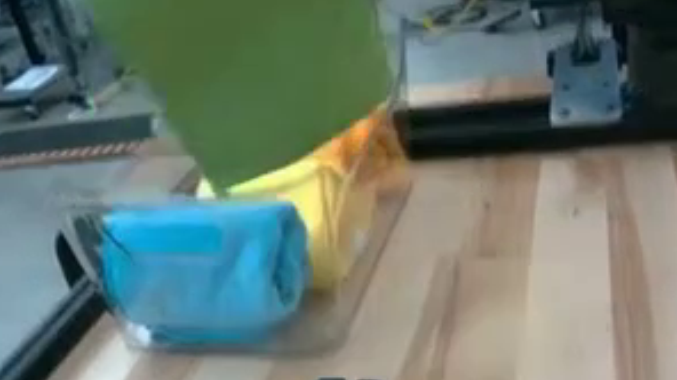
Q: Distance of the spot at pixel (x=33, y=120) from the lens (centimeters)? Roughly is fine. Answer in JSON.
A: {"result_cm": 401}
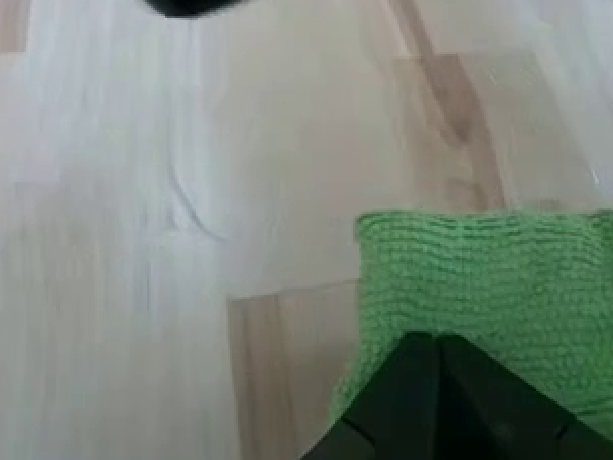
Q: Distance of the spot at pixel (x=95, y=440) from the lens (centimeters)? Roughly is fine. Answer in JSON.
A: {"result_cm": 11}
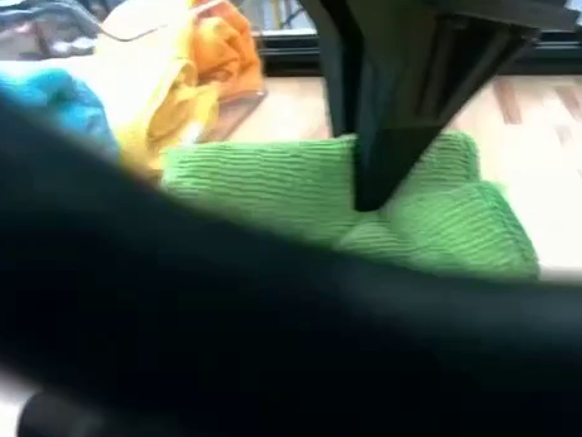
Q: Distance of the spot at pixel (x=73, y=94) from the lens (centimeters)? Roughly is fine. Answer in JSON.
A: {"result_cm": 19}
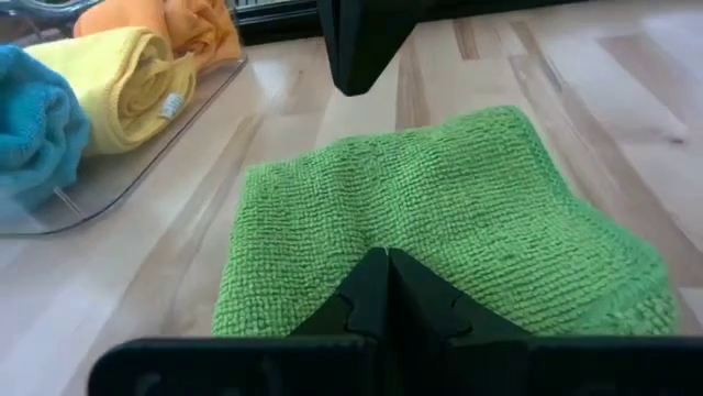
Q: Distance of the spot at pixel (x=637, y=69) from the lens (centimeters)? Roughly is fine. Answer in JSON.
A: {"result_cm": 20}
